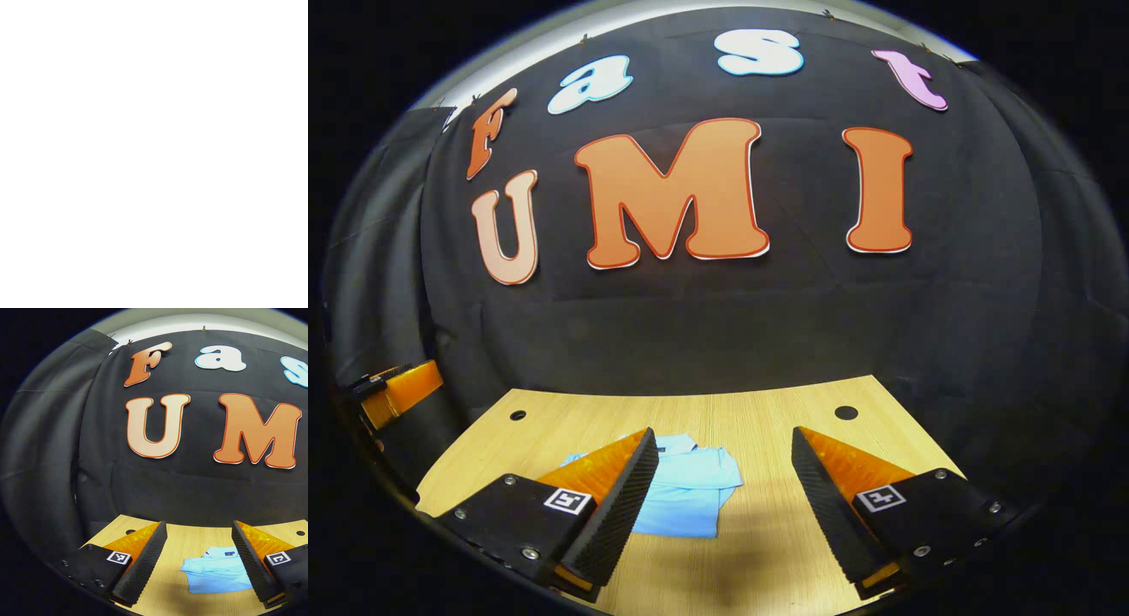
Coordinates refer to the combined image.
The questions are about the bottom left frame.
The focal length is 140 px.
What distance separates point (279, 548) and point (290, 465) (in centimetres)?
55.2

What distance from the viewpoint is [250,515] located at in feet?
1.51

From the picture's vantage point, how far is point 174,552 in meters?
0.42

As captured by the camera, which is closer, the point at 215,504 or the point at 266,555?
the point at 266,555

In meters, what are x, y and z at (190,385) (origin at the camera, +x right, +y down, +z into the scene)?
(0.127, -0.377, 0.485)

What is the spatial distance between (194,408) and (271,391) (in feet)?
1.14

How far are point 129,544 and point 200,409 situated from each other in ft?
1.77

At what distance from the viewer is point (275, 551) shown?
49mm

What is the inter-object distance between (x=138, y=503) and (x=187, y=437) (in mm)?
419

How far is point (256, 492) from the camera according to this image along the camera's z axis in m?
0.44

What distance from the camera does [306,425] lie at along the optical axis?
0.28 m

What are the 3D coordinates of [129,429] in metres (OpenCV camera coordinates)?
(-0.121, -0.166, 0.628)

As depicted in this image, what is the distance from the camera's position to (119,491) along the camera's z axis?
670 millimetres

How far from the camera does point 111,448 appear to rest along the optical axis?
67.9 cm

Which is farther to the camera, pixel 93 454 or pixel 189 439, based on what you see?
pixel 93 454

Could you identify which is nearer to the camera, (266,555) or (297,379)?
(266,555)

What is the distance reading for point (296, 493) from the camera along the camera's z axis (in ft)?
1.16
